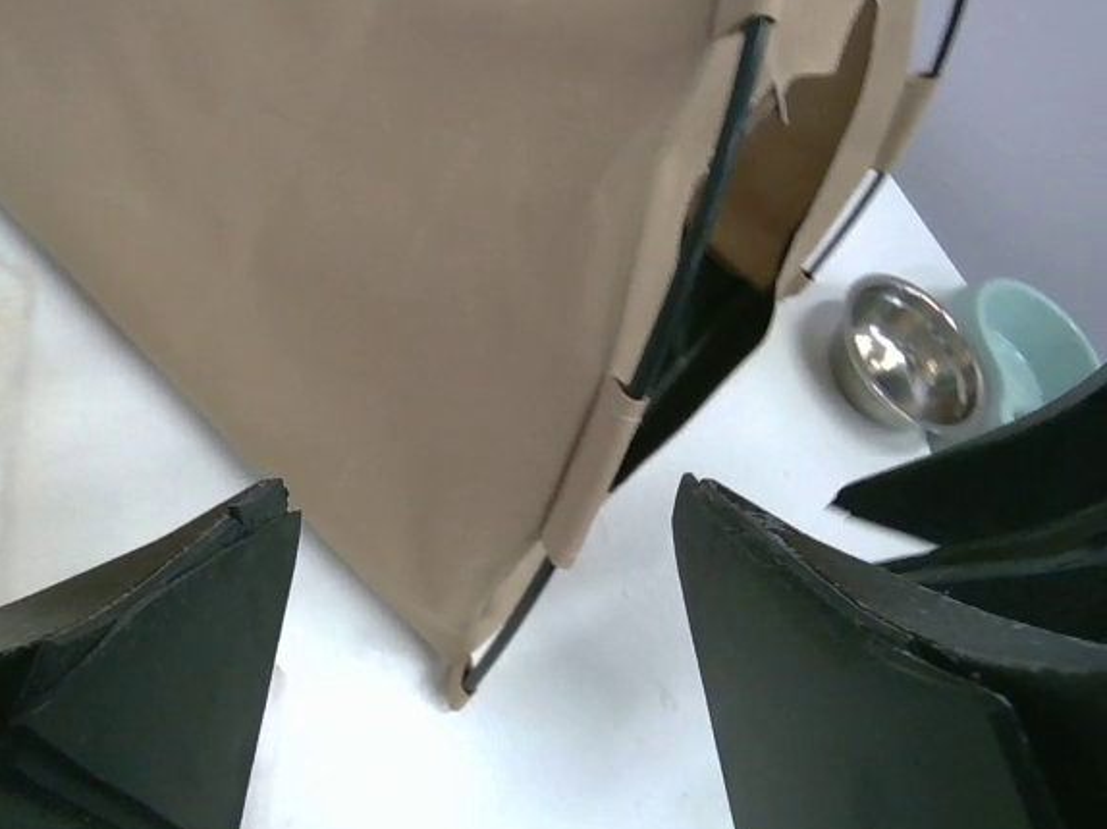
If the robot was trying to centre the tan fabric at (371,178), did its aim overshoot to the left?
no
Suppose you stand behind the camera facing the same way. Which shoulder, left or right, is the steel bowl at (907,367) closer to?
right
